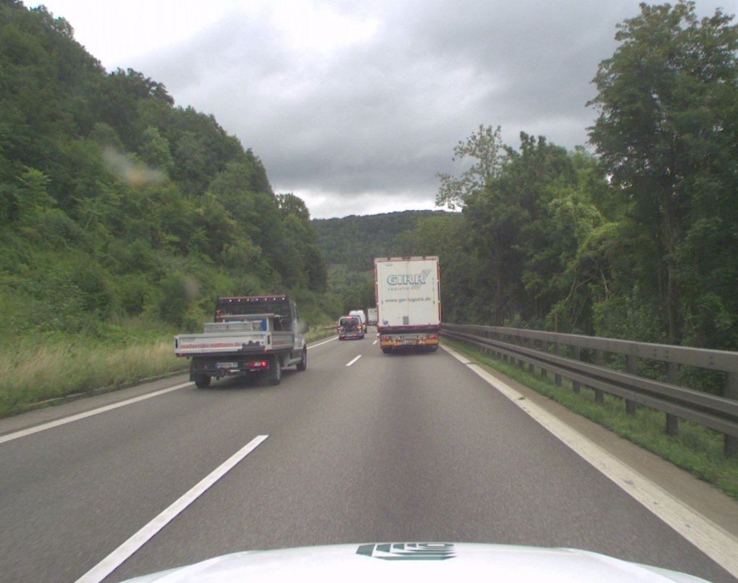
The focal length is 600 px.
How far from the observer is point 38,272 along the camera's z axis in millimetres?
54933

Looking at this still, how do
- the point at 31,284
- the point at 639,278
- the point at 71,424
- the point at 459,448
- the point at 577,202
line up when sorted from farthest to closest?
the point at 31,284 > the point at 577,202 > the point at 639,278 > the point at 71,424 > the point at 459,448

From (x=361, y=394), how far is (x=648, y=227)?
1297 centimetres

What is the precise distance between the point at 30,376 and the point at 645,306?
652 inches

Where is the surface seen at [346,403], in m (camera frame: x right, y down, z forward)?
(-0.37, 2.04, 10.93)

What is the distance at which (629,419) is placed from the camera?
7.96 m

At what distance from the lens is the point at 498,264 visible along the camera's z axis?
132 feet

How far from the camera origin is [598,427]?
7956 mm

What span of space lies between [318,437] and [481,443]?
2152 mm

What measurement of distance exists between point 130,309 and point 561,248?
44.9m

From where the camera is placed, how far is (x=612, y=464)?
232 inches

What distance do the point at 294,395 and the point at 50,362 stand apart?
5680 mm

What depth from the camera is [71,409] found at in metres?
11.5

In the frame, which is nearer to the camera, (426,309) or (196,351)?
(196,351)

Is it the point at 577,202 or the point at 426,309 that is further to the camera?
the point at 577,202

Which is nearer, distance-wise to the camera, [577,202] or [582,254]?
[582,254]

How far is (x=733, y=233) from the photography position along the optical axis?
16015mm

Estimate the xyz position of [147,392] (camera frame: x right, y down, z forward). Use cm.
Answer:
(-518, 236, 1426)

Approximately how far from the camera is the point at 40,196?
206 ft

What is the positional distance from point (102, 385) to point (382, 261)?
1182cm

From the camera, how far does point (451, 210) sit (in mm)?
57747

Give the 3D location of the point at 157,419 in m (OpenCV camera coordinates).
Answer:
(-3.44, 2.07, 9.89)

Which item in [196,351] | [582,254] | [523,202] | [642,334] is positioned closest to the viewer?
[196,351]
